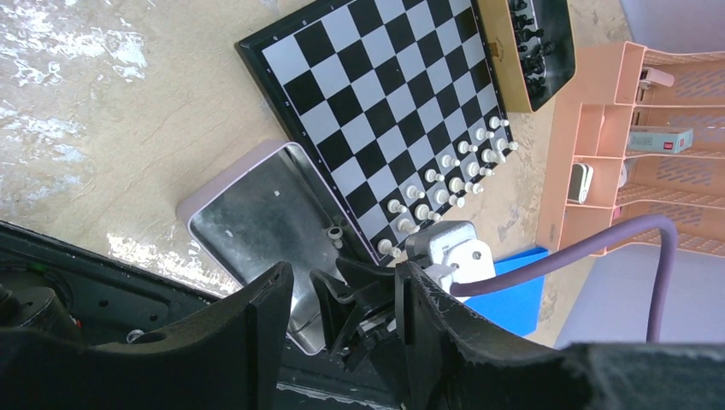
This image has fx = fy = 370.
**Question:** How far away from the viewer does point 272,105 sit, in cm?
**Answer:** Its depth is about 33.4cm.

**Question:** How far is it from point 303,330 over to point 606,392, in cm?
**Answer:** That's roughly 39.2cm.

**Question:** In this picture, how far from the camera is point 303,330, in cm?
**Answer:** I'd estimate 39.5cm.

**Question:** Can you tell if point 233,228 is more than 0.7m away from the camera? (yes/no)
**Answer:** no

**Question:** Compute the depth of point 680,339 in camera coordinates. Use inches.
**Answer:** 26.8in or so.

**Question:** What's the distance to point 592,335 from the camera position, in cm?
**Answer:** 78.0cm from the camera.

